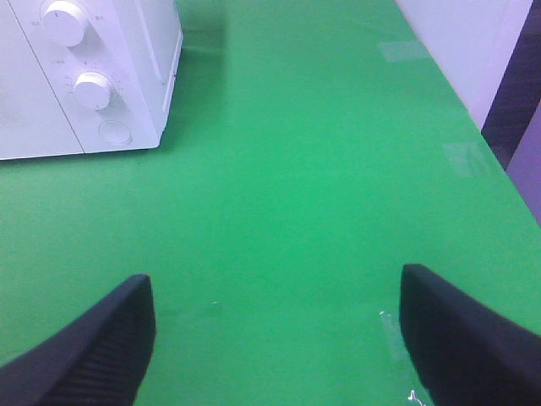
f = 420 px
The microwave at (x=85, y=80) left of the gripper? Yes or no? yes
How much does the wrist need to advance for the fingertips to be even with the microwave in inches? 13.8
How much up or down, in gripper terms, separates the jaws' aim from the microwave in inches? up: 1.0
